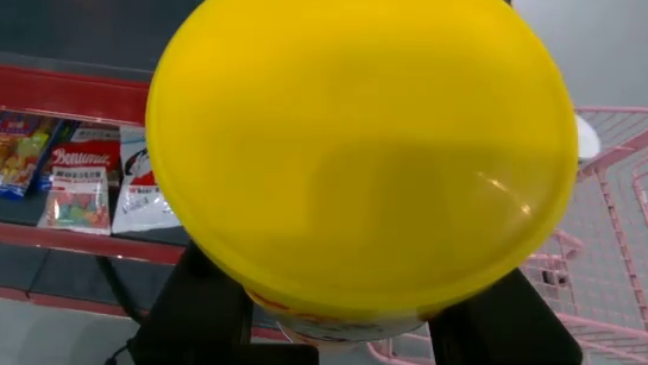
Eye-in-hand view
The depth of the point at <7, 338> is 101.4 cm.
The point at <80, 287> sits 100.8 cm from the camera.
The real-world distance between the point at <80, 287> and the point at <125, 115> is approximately 89.9 cm.
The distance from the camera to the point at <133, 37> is 33.3 cm.
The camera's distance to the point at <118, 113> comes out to 32.5 cm.
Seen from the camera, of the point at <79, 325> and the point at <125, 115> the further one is the point at <79, 325>.
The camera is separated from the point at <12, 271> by 100.6 cm.
